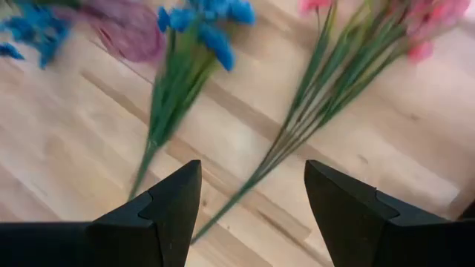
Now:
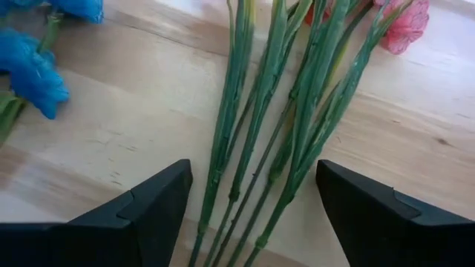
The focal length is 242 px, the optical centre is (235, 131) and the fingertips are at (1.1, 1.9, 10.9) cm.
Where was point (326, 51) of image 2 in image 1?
[360, 64]
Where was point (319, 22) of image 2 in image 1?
[367, 42]
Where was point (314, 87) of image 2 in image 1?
[348, 82]
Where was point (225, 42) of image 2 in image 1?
[313, 40]
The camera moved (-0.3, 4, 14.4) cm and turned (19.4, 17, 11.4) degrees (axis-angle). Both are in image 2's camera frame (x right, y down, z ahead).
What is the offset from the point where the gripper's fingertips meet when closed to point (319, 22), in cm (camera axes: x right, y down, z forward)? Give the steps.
Same point in image 1: (367, 42)
Lens distortion: small
With the camera's turn undone = (367, 42) rotated by (-19.4, -17, -11.4) degrees = (270, 118)
Shift in y = 118 - 22 = 96 px
Pixels from centre = 118 - 131 = -13 px
Depth = (focal length * move down - pixels from centre * move ahead) / shift = (242 * 4 - (-13) * 14.4) / 96 = (968 - (-187.2)) / 96 = 1155.2 / 96 = 12.0 cm
Right of the camera = (x - centre x) * depth / focal length = (319 - 235) * 12.0 / 242 = 4.2 cm
Down from the camera = (y - centre y) * depth / focal length = (22 - 131) * 12.0 / 242 = -5.4 cm
Offset = (right, down, depth) - fingertips = (4.2, -5.4, 12.0) - (1.1, 1.9, 10.9) = (3.1, -7.3, 1.1) cm
Is that point where the fingertips would close? no
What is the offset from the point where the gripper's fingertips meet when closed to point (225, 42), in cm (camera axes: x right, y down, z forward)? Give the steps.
Same point in image 1: (313, 40)
Lens distortion: small
With the camera's turn undone = (313, 40) rotated by (-19.4, -17, -11.4) degrees = (226, 122)
Shift in y = 122 - 42 = 80 px
Pixels from centre = 122 - 131 = -9 px
Depth = (focal length * move down - pixels from centre * move ahead) / shift = (242 * 4 - (-9) * 14.4) / 80 = (968 - (-129.6)) / 80 = 1097.6 / 80 = 13.7 cm
Right of the camera = (x - centre x) * depth / focal length = (225 - 235) * 13.7 / 242 = -0.6 cm
Down from the camera = (y - centre y) * depth / focal length = (42 - 131) * 13.7 / 242 = -5.0 cm
Offset = (right, down, depth) - fingertips = (-0.6, -5.0, 13.7) - (1.1, 1.9, 10.9) = (-1.7, -6.9, 2.8) cm
Is that point where the fingertips would close? no
